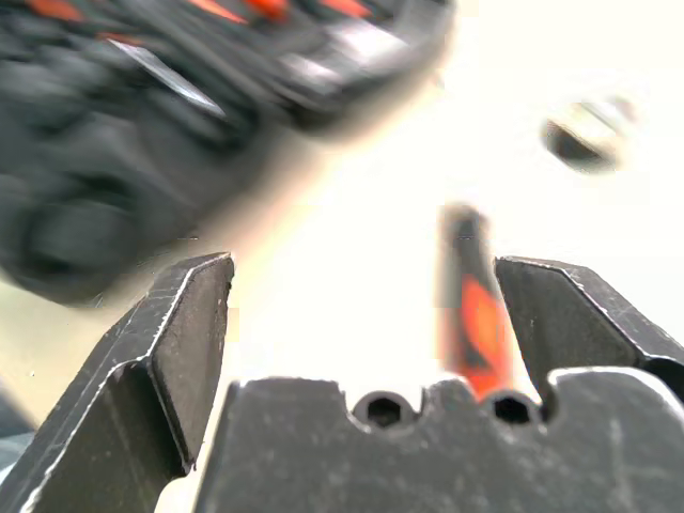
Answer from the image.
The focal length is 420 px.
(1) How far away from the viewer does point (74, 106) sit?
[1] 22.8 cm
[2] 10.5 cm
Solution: 1
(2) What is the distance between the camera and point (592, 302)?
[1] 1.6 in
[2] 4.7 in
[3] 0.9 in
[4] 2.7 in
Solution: 4
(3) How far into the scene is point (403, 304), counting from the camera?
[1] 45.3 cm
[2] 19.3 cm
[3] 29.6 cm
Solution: 2
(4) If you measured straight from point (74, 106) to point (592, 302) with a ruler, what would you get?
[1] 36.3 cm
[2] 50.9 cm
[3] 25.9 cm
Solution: 3
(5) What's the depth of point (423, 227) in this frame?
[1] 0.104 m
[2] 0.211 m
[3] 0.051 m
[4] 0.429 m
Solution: 2
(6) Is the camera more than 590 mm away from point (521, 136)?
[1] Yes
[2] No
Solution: 2
